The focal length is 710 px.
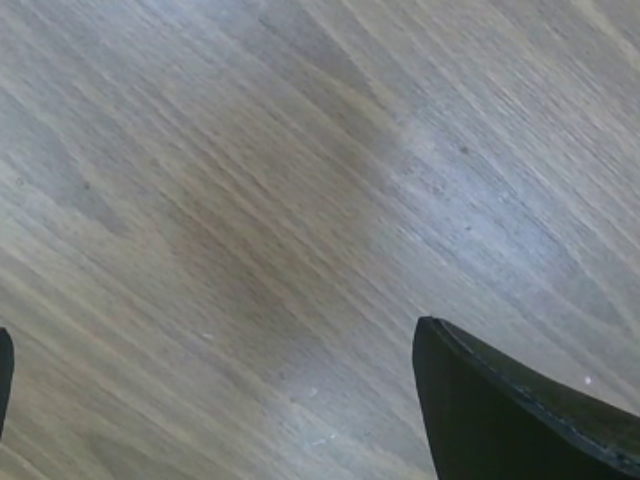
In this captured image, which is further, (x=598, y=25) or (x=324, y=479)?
(x=324, y=479)

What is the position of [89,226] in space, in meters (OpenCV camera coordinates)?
(-0.071, -0.004, 0.211)

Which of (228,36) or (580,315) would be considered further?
(580,315)

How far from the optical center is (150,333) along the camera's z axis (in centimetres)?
22.0

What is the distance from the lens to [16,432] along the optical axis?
22.6 cm

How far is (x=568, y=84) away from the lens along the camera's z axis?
209 mm

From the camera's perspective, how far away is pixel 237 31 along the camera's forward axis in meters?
0.201

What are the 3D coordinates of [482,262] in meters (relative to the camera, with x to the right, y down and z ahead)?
(0.048, 0.007, 0.220)

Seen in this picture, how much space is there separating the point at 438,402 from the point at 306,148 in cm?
9.6

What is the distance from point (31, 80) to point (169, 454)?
12.8 centimetres

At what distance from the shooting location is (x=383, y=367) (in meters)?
0.226

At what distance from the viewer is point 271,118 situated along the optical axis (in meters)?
0.207

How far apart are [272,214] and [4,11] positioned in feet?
0.325

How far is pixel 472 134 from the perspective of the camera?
21.1 centimetres

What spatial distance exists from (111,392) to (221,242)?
0.206 ft

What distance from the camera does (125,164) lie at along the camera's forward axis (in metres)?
0.208

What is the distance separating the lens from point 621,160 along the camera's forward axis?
0.706 ft

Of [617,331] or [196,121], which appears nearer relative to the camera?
[196,121]

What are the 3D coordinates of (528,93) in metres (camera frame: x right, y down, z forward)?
(0.059, -0.042, 0.209)

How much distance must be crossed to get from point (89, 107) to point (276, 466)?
0.130 metres

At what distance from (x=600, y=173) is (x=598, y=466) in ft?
0.501
